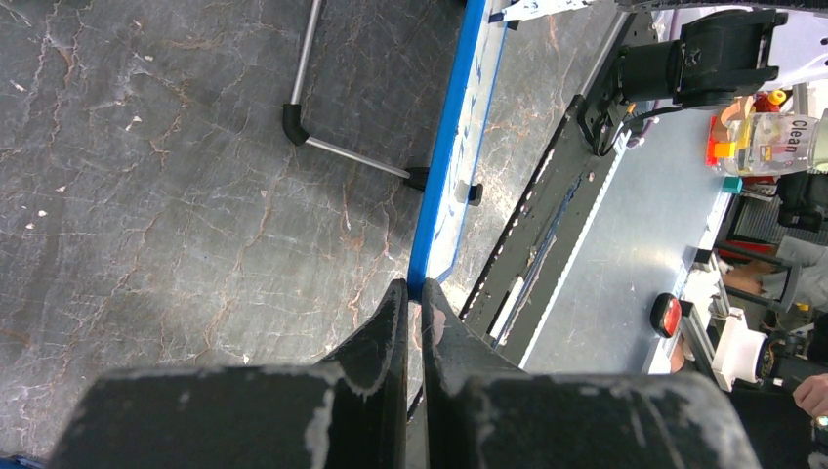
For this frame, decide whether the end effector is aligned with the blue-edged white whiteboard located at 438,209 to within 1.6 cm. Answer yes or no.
No.
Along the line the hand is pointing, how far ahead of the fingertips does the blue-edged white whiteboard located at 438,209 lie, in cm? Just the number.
1.1
